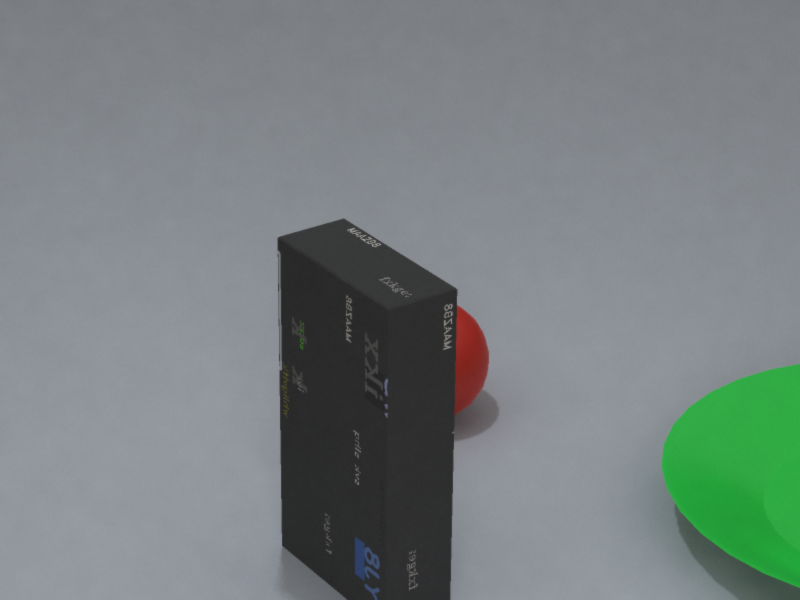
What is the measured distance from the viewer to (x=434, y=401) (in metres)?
1.090

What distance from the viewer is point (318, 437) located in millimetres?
1134

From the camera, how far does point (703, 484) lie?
48.05 inches

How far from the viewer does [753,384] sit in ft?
4.270

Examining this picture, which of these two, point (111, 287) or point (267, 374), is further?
point (111, 287)

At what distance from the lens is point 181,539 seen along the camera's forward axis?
119.9 centimetres

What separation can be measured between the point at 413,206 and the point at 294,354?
17.29 inches

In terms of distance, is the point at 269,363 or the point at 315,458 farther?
the point at 269,363

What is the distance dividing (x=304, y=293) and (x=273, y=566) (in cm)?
15.1

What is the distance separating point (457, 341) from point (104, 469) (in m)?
0.197

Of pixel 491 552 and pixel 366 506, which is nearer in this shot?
pixel 366 506

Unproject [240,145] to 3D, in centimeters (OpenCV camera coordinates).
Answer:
(-10.9, -10.6, 164.7)

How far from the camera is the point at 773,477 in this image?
125.1cm

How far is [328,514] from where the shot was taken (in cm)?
114.5

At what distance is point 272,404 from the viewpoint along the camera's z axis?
1.323m

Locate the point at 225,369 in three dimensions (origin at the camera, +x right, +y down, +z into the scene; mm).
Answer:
(-98, 39, 1359)

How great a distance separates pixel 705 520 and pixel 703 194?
441 mm
